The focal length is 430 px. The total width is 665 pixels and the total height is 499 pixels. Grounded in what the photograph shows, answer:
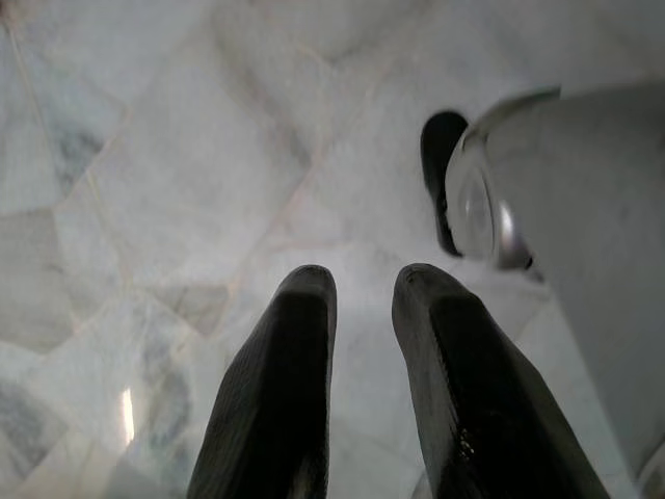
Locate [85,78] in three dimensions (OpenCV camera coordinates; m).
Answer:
(-0.390, -0.265, 0.656)

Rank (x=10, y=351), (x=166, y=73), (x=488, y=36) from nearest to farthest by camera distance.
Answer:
1. (x=488, y=36)
2. (x=166, y=73)
3. (x=10, y=351)

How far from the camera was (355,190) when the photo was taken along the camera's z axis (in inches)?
24.52

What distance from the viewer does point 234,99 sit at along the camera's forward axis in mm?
624

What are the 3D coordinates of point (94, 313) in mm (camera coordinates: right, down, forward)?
(-429, 116, 747)

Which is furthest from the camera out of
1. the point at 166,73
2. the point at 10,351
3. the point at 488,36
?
the point at 10,351

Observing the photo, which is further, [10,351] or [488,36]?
[10,351]

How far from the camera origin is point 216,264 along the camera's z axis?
2.237 feet

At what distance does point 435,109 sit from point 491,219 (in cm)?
40.0

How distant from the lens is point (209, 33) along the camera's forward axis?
0.611m

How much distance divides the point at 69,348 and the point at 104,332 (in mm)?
90

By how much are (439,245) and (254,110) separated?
1.106 ft

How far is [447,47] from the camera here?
0.564 m

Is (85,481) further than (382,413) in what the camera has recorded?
Yes

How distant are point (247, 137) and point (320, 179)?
12.6cm

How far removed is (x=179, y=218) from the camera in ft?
2.223

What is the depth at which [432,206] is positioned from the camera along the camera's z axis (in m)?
0.610

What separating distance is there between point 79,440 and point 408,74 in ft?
2.937

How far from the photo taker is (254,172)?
641mm

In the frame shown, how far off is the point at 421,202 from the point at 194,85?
0.379 m

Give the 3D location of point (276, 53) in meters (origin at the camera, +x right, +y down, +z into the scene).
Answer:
(-0.084, -0.278, 0.601)

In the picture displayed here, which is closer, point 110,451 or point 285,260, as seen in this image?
point 285,260

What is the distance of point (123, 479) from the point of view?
2.700 feet
